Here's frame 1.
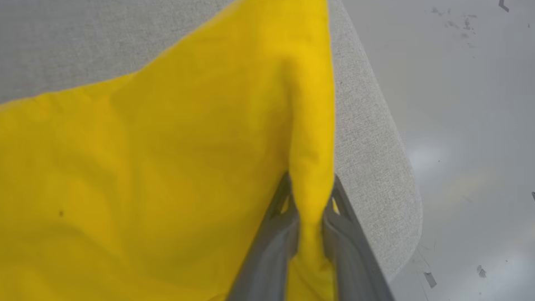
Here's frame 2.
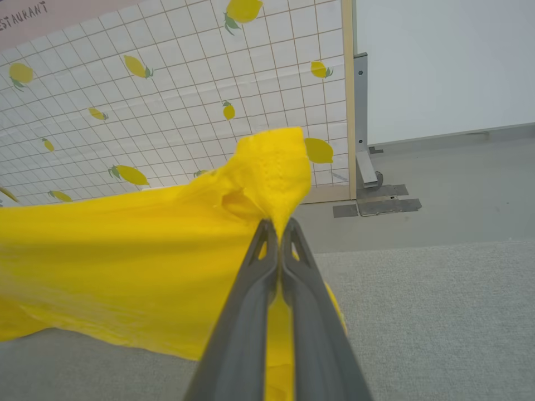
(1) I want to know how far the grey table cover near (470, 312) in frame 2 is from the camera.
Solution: Close to 24.3 centimetres.
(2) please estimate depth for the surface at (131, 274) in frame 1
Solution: Around 15.7 centimetres.
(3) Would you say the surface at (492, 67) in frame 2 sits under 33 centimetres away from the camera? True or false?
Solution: false
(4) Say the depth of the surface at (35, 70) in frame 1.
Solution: That's 19.3 centimetres.
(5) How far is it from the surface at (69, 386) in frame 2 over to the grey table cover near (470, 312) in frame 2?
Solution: Roughly 39.9 centimetres.
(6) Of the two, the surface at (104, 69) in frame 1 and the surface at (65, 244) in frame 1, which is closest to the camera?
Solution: The surface at (65, 244) in frame 1 is closer to the camera.
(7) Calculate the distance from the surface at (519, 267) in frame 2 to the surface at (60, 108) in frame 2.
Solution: About 98.0 centimetres.
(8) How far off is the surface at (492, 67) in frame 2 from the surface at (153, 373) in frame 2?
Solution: My estimate is 95.8 centimetres.
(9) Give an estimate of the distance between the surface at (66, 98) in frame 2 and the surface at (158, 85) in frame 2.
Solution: approx 26.3 centimetres
